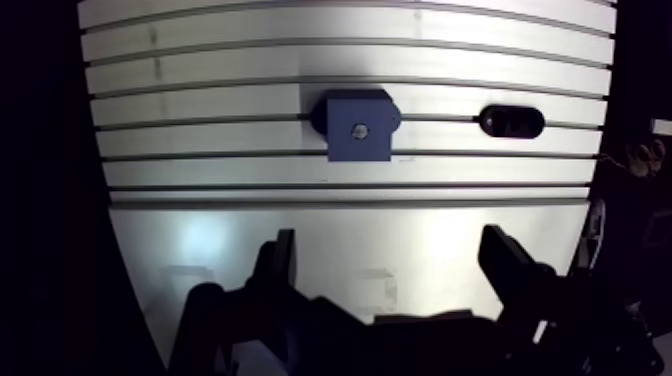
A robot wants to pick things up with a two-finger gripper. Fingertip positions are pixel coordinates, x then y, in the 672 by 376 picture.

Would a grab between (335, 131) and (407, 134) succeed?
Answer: No

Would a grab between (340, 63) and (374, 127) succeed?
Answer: No

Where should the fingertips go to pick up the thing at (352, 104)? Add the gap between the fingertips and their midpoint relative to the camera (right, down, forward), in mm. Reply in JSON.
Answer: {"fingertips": [[320, 123], [394, 123]], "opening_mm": 90, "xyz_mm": [44, -82, 458]}

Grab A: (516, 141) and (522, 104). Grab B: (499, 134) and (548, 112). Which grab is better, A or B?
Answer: A

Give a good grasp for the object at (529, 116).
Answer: [[512, 148], [521, 95]]

